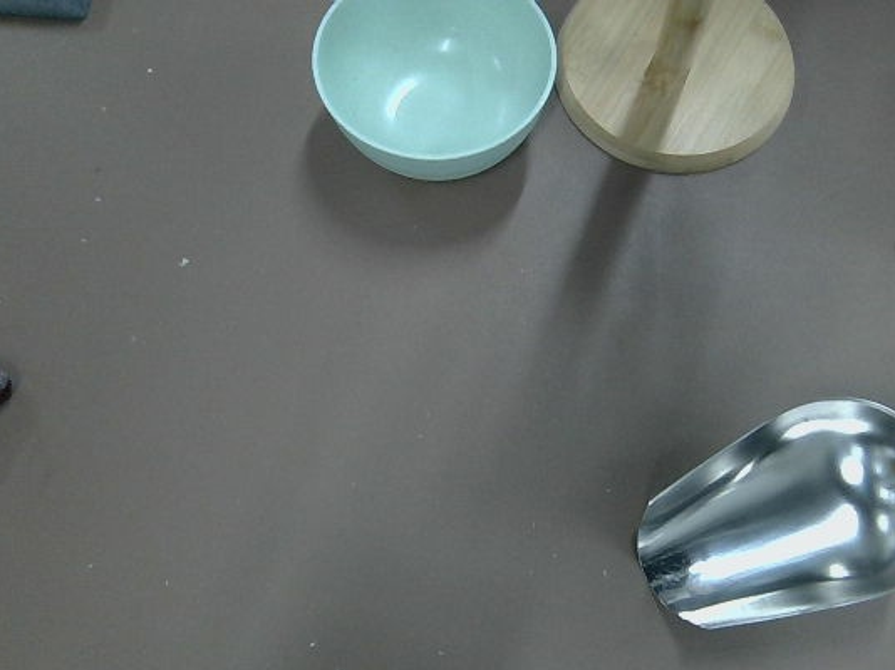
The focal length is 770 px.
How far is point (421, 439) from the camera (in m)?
0.42
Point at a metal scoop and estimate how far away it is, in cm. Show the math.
Location: (820, 511)
Edges: (819, 403), (858, 600)
Size in pixels = sqrt((858 - 819)**2 + (600 - 403)**2) = 201 px
Real size ~ 9.7 cm
Distance = focal length * real size / size in pixels = 770 * 9.7 / 201 = 37.2 cm
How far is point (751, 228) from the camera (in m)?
0.46
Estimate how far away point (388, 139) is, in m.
0.46
